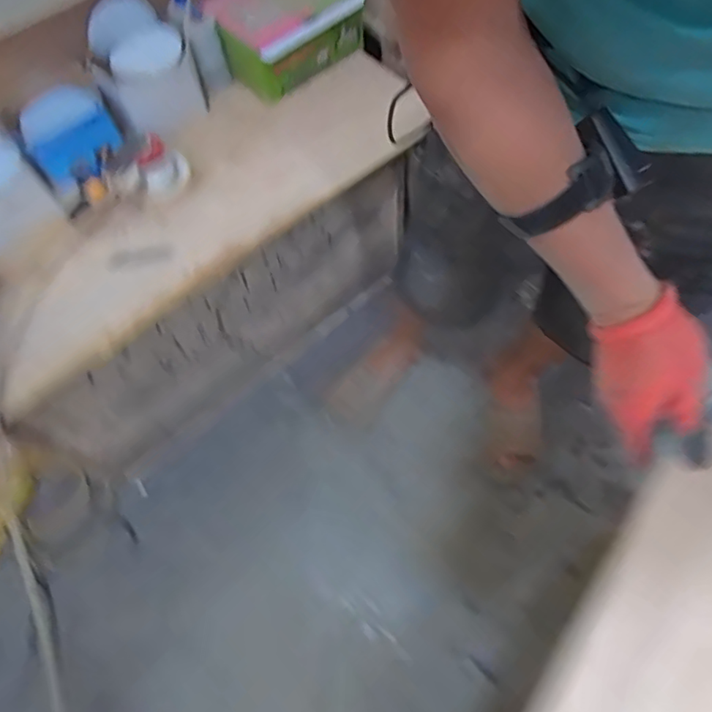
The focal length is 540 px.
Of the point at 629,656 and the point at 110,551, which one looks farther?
the point at 110,551

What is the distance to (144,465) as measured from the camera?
1.138m

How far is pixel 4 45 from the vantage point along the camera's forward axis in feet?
2.599

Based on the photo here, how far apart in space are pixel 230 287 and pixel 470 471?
0.635 m

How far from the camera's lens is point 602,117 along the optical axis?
0.396 meters

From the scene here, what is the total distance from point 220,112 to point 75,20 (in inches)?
10.58

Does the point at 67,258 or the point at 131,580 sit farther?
the point at 131,580

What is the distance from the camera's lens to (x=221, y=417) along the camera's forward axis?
1.164 metres

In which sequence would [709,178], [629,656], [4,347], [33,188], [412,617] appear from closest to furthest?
[629,656]
[709,178]
[4,347]
[33,188]
[412,617]

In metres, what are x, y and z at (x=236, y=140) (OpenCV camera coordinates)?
(-0.204, -0.370, 0.890)

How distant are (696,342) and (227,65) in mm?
872

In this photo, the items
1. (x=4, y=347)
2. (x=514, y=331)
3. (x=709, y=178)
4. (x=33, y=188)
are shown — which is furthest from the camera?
(x=514, y=331)

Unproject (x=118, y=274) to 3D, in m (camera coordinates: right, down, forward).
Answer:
(-0.360, -0.126, 0.817)

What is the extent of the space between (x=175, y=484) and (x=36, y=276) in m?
0.507

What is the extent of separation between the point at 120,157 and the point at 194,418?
1.734 ft

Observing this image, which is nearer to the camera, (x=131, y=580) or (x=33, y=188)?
(x=33, y=188)

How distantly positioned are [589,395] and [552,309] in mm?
422

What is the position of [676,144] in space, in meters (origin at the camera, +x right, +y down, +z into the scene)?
(0.264, -0.175, 0.424)

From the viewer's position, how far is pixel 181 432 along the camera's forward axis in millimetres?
1133

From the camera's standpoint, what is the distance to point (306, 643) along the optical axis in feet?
3.560

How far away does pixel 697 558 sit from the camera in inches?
14.64

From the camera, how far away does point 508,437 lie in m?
1.178

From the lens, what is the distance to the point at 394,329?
123.0 cm
